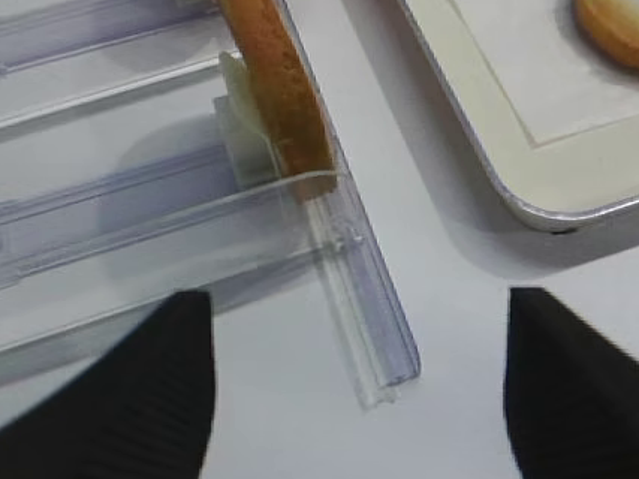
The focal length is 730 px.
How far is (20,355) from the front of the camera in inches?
12.22

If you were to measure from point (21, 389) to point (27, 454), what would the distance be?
24.8 centimetres

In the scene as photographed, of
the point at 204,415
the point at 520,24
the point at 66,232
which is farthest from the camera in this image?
the point at 520,24

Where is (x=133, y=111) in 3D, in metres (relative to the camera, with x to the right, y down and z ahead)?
(-0.092, -0.064, 0.364)

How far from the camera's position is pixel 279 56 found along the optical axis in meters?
0.25

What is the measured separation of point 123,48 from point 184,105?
5.5cm

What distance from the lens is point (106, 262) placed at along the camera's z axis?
0.33 metres

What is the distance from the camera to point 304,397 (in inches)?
11.35

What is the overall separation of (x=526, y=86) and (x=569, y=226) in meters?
0.08

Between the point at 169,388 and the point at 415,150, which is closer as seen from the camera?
the point at 169,388

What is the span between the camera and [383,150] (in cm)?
33.8

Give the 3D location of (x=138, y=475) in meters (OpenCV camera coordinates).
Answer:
(-0.020, 0.027, 0.088)

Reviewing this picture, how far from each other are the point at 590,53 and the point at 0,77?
0.984 feet

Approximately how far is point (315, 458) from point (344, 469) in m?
0.01

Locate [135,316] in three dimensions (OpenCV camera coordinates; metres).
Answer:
(-0.076, 0.031, 0.312)

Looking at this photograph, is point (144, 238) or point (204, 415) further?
point (144, 238)

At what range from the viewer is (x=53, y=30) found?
397 millimetres

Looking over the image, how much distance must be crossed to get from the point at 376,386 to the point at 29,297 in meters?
0.15

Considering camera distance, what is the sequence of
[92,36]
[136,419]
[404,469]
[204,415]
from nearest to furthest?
[136,419]
[204,415]
[404,469]
[92,36]

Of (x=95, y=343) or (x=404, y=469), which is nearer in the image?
(x=404, y=469)

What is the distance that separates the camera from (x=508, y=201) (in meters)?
0.31

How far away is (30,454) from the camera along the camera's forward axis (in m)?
0.07

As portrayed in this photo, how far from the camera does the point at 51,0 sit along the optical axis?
0.41 metres
